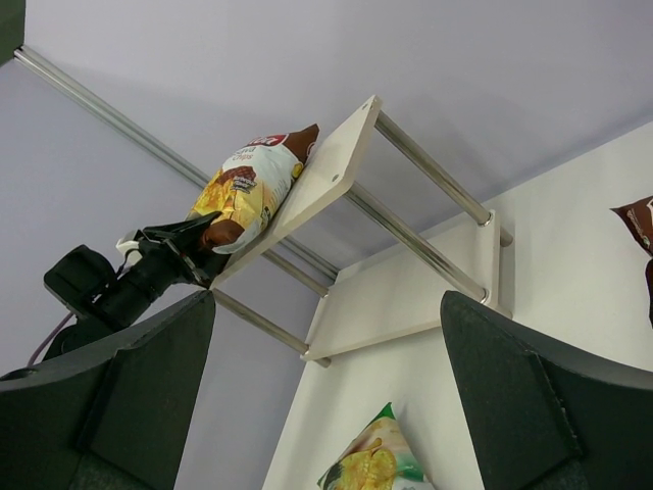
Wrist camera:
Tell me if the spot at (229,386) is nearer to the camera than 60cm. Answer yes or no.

No

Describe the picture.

A small white rack with metal legs has a snack bag on it, with a black gripper beside that bag and more snack bags on the white surface around the rack.

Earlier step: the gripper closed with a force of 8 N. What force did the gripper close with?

8 N

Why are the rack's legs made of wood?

They aren't wood; they look like shiny silver metal.

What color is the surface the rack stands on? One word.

White

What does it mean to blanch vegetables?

Boil briefly, then chill in ice water

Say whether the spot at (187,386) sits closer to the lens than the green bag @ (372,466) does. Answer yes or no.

Yes

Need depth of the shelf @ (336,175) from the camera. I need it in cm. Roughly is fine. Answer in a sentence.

The shelf @ (336,175) is at a depth of 50cm.

